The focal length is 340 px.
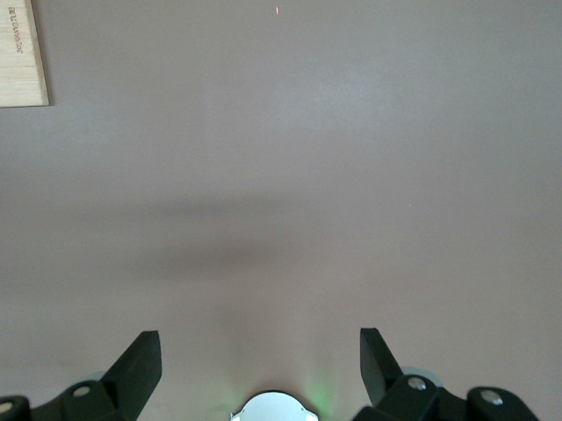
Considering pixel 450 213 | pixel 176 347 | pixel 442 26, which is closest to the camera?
pixel 442 26

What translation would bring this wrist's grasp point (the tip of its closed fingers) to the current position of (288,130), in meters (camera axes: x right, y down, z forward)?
(0.020, -0.205, 0.441)

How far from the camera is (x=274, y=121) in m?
0.602

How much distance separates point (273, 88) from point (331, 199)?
8.80 inches

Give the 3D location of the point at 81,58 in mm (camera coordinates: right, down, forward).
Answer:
(-351, -267, 584)

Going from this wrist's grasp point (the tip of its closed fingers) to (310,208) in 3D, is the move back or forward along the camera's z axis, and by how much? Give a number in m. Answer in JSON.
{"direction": "forward", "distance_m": 0.471}

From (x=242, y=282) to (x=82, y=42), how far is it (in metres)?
0.515

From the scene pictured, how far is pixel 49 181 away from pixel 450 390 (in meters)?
0.907

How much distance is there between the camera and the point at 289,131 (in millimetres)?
605

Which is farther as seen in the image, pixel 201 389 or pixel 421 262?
pixel 201 389

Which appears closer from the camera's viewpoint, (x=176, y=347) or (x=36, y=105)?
(x=36, y=105)

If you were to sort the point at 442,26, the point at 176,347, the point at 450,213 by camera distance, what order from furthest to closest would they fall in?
the point at 176,347
the point at 450,213
the point at 442,26

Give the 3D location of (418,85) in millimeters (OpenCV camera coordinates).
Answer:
(234, -219, 585)

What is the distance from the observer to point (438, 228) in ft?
2.095

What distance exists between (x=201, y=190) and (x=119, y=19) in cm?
31.9

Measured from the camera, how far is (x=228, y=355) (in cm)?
70.3

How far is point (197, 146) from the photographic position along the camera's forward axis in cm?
61.3

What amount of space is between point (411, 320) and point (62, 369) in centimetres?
73.8

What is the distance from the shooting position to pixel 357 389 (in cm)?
71.5

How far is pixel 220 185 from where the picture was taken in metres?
0.628

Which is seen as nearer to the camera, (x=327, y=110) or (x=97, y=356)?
(x=327, y=110)

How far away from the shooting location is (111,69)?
0.588 m

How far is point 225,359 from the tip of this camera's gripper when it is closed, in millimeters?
605

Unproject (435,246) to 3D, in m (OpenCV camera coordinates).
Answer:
(0.290, 0.065, 0.646)

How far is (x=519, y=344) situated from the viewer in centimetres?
68.7

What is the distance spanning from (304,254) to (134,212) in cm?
33.2

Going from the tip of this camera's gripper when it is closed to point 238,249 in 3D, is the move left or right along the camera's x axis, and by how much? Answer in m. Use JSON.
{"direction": "left", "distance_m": 0.075}
